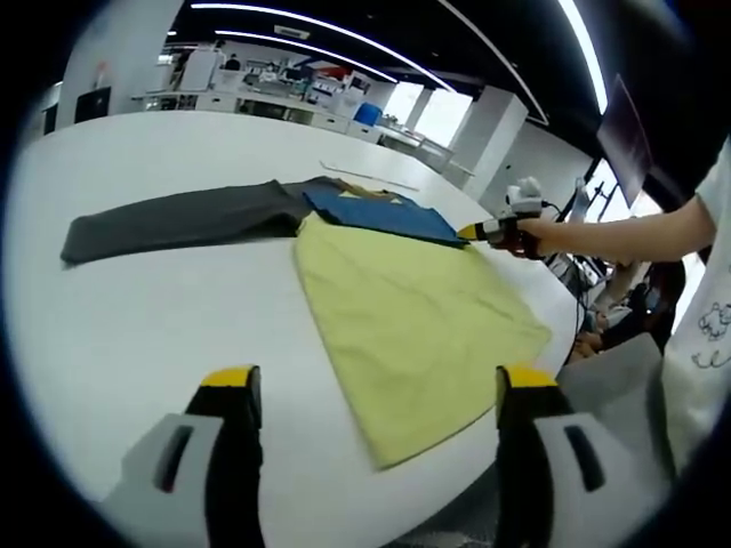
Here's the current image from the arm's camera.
Query: Pick the farther one: the point at 546,172 or the point at 306,389. Use a full sentence.
Result: Between the point at 306,389 and the point at 546,172, the one that lies farther from the camera is the point at 546,172.
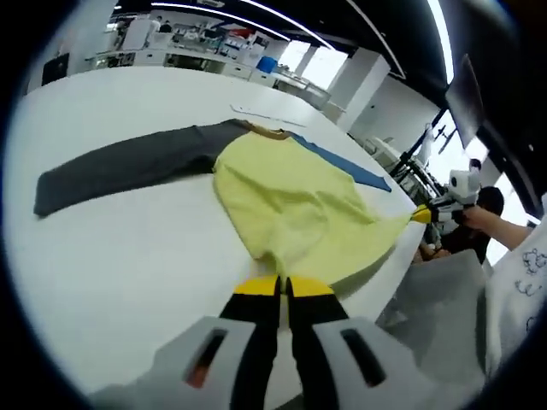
Query: Pick the farther one: the point at 332,103 or the point at 321,99. Use a full sentence.
Result: Between the point at 321,99 and the point at 332,103, the one that lies farther from the camera is the point at 332,103.
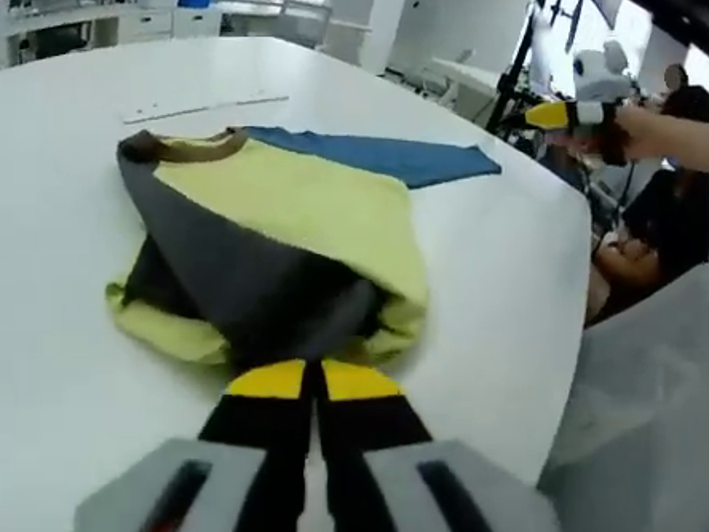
Query: Pick the farther one: the point at 355,385 or the point at 187,144. Use a full sentence.
Result: Between the point at 187,144 and the point at 355,385, the one that lies farther from the camera is the point at 187,144.
